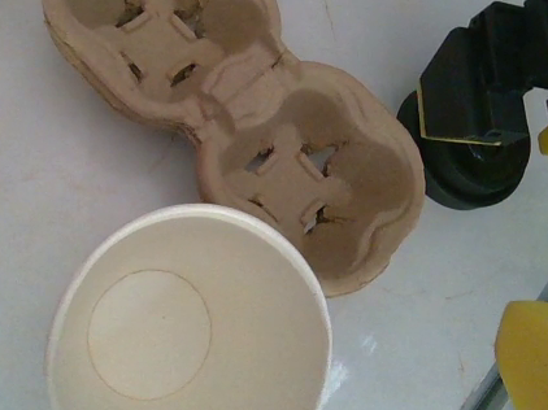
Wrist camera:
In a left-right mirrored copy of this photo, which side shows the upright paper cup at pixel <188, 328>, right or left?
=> right
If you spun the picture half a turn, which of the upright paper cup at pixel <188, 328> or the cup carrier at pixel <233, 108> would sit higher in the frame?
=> the upright paper cup
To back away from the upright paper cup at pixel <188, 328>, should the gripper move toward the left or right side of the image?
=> right
